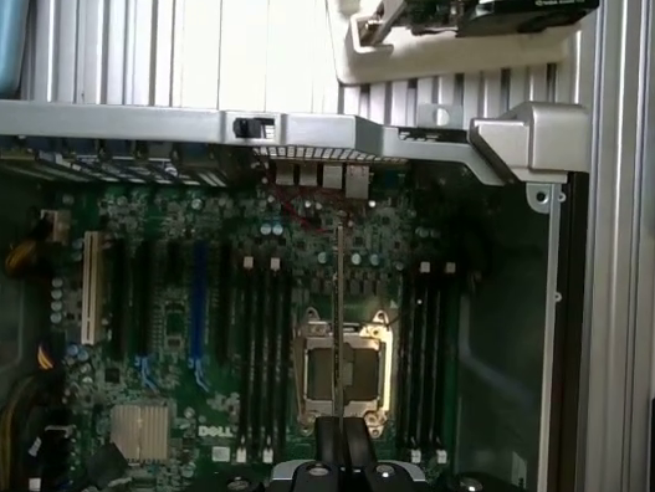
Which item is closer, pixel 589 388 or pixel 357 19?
pixel 357 19

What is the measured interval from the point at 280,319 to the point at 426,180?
6.11 inches

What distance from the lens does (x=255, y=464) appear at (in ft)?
1.252

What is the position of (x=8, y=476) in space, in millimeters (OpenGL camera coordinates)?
(-202, -146, -295)

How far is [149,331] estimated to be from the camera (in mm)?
378

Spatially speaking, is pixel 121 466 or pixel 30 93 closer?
pixel 121 466

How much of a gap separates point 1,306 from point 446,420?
342mm

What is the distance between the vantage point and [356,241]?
0.393 metres

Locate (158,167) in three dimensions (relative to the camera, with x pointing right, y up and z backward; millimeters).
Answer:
(-102, 48, -291)

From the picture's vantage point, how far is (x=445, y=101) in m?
0.422

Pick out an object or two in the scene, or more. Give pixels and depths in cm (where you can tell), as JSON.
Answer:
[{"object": "motherboard", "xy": [218, 318], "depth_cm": 38.3}, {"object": "CPU socket", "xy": [347, 369]}, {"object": "white tray", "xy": [455, 62], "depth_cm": 41.5}, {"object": "ram", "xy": [337, 318]}]

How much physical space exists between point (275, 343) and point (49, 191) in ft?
0.697

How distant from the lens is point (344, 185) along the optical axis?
1.213ft

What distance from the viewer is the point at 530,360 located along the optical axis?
10.83 inches

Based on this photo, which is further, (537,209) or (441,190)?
(441,190)

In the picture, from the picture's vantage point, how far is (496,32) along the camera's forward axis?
1.266 feet

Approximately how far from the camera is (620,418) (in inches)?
17.19

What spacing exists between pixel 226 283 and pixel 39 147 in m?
0.169
